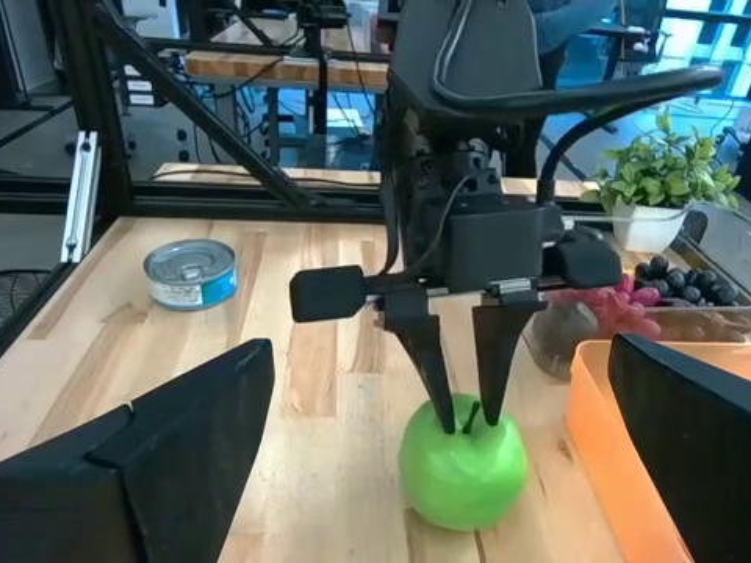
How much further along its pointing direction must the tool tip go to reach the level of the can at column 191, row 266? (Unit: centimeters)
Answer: 37.2 cm forward.
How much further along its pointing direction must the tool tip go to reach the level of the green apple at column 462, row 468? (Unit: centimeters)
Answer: 13.3 cm forward.
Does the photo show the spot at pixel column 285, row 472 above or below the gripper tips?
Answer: The spot at pixel column 285, row 472 appears below the gripper tips in the photo.
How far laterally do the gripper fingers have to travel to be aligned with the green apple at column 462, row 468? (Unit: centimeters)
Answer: Looks like 2.1 cm right.
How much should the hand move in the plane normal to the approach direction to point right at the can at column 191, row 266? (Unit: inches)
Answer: Move the gripper 8.7 in left and 4.3 in down.
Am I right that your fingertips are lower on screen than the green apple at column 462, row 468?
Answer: No.
